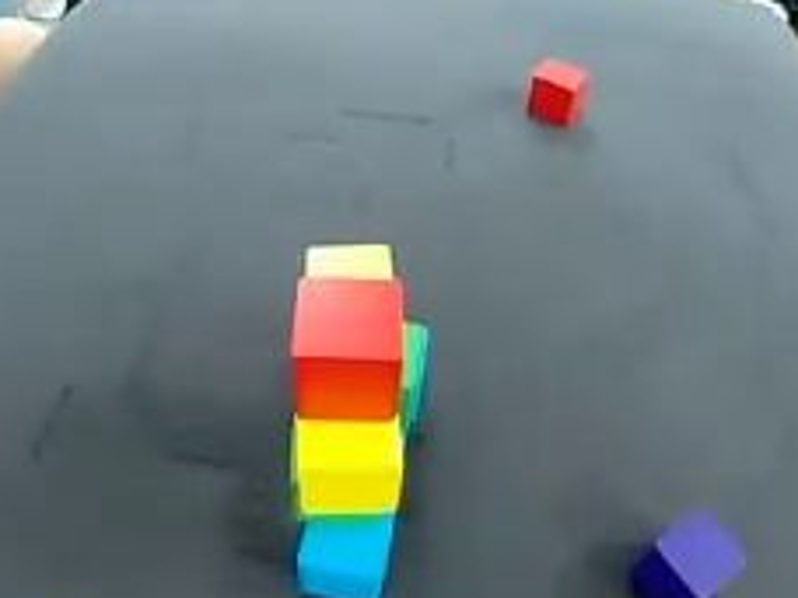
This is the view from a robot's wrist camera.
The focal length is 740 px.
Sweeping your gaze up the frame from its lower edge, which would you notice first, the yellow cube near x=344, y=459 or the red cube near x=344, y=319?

the yellow cube

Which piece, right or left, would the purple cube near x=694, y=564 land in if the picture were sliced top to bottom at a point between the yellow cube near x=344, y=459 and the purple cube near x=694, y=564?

right

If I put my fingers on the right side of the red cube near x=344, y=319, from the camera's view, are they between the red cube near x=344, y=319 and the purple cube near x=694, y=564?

yes

